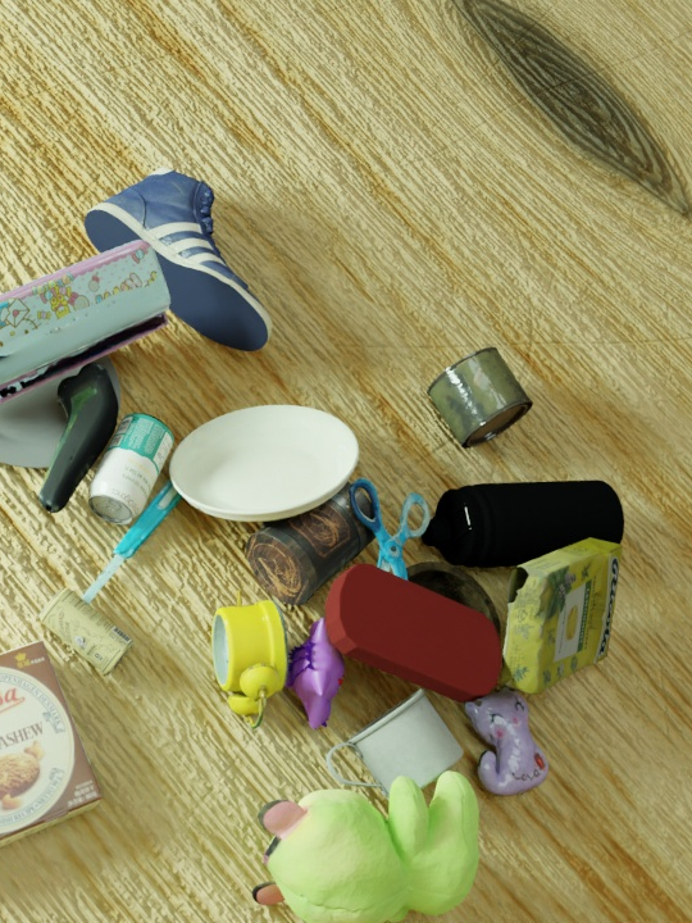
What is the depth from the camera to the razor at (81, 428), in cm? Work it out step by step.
Edge pixels: (87, 365), (60, 509)
Real size parallel to the image plane: about 13.8 cm
Size in pixels = sqrt((87 - 60)^2 + (509 - 365)^2) = 147 px
Focal length: about 1180 px
Distance from the camera = focal length * real size / size in pixels = 1180 * 13.8 / 147 = 110.8 cm
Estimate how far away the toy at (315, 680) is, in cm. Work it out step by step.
Edge pixels: (321, 619), (313, 729)
Real size parallel to the image plane: about 10.0 cm
Size in pixels = sqrt((321 - 313)^2 + (729 - 619)^2) = 110 px
Distance from the camera = focal length * real size / size in pixels = 1180 * 10.0 / 110 = 107.3 cm
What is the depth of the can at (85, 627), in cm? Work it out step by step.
Edge pixels: (50, 601), (119, 661)
Real size parallel to the image plane: about 8.1 cm
Size in pixels = sqrt((119 - 50)^2 + (661 - 601)^2) = 91 px
Distance from the camera = focal length * real size / size in pixels = 1180 * 8.1 / 91 = 105.0 cm
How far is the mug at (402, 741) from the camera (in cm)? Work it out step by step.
Edge pixels: (336, 781), (439, 714)
Real size parallel to the image plane: about 11.0 cm
Size in pixels = sqrt((439 - 336)^2 + (781 - 714)^2) = 123 px
Distance from the camera = focal length * real size / size in pixels = 1180 * 11.0 / 123 = 105.5 cm
